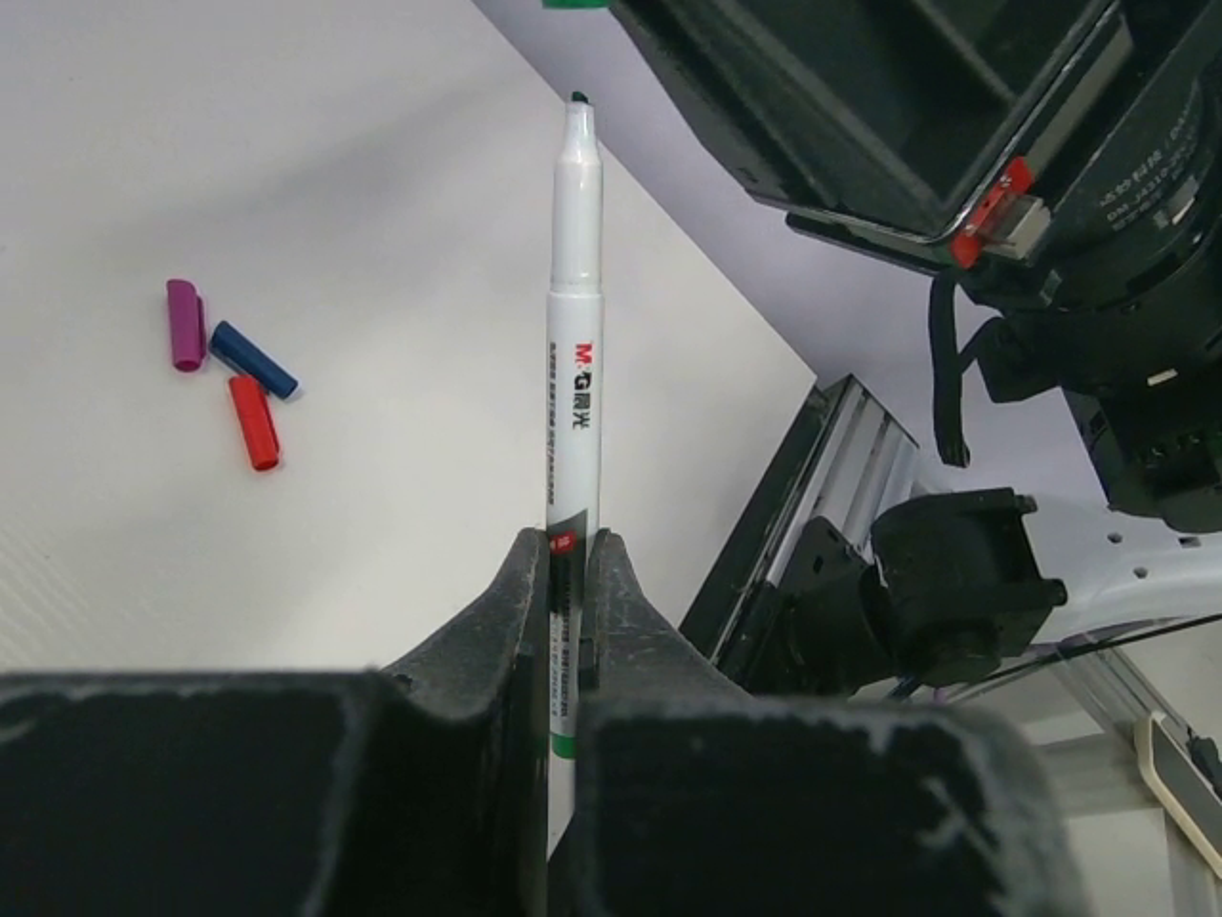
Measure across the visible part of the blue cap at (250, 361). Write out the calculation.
True size: about 4.1 cm
Opposite edges: (213, 332), (291, 394)
Size in the image = sqrt((291 - 213)^2 + (394 - 332)^2) = 100 px
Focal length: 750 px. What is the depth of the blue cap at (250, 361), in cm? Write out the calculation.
Distance from the camera = focal length * true size / size in the image = 750 * 4.1 / 100 = 30.7 cm
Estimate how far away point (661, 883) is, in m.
0.029
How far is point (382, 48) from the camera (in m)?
0.498
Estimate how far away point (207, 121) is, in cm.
38.4
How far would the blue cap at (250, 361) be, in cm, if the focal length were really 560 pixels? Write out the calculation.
Distance from the camera = focal length * true size / size in the image = 560 * 4.1 / 100 = 23.0 cm
